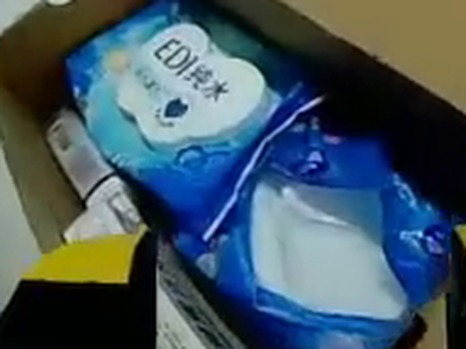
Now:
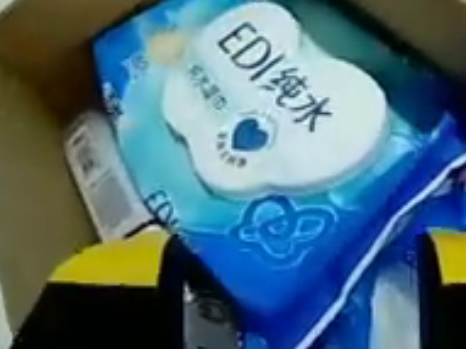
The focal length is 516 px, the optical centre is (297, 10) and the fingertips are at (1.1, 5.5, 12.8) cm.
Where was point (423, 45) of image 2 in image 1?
[288, 44]
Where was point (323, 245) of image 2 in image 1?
[223, 168]
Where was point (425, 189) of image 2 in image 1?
[281, 126]
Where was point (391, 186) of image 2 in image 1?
[263, 128]
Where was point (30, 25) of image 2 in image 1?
[18, 47]
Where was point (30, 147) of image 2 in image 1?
[25, 134]
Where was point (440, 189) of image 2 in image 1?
[293, 127]
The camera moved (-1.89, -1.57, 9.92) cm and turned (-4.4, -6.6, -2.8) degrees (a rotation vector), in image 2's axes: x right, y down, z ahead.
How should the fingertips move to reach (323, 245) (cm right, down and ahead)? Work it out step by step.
In image 1: (223, 168)
Lens distortion: large, but it mostly cancels out here
Corrected for the turn = (223, 168) rotated by (4.4, 6.6, 2.8) degrees = (277, 122)
Disparity in y = 122 - 245 = -123 px
Pixels from centre = 122 - 10 = 112 px
Depth = (focal length * move down - pixels from centre * move ahead) / disparity = (516 * (-1.57) - 112 * 9.92) / (-123) = (-810.12 - 1111.04) / (-123) = -1921.16 / (-123) = 15.6 cm
Right of the camera ~ 0.8 cm
Down from the camera ~ 7.7 cm
Offset = (right, down, depth) - fingertips = (0.8, 7.7, 15.6) - (1.1, 5.5, 12.8) = (-0.3, 2.2, 2.8) cm
Between the fingers? no
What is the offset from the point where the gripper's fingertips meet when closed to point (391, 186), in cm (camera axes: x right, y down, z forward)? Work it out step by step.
In image 1: (263, 128)
Lens distortion: large, but it mostly cancels out here
Corrected for the turn = (263, 128) rotated by (4.4, 6.6, 2.8) degrees = (318, 86)
Disparity in y = 86 - 186 = -100 px
Pixels from centre = 86 - 10 = 76 px
Depth = (focal length * move down - pixels from centre * move ahead) / disparity = (516 * (-1.57) - 76 * 9.92) / (-100) = (-810.12 - 753.92) / (-100) = -1564.04 / (-100) = 15.6 cm
Right of the camera ~ 3.0 cm
Down from the camera ~ 5.6 cm
Offset = (right, down, depth) - fingertips = (3.0, 5.6, 15.6) - (1.1, 5.5, 12.8) = (1.9, 0.1, 2.8) cm
Between the fingers? no
